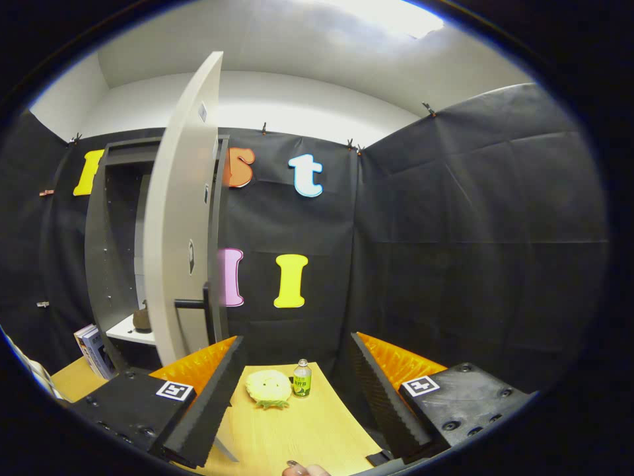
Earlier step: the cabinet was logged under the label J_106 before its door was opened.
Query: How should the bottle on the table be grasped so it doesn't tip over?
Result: Gently, around its sides, keeping it upright
Query: In this picture, how far from the camera is pixel (347, 106) in cm? Roughly is fine. Answer in JSON.
Result: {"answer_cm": 125}
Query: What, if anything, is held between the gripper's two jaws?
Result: Nothing
Query: Camera-to-pixel (321, 334) range in cm? Roughly is fine. Answer in JSON.
Result: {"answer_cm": 106}
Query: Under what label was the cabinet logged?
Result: J_106
Query: So how far away from us is the small green bottle located at (301, 378) in this picture in cm? Roughly is fine. Answer in JSON.
Result: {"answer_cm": 55}
Query: how far away is the white shelf located at (131, 330) from the camera in this shot
[cm] Roughly is fine. Answer in JSON.
Result: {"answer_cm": 39}
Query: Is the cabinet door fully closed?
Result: No, the cabinet door is standing open.
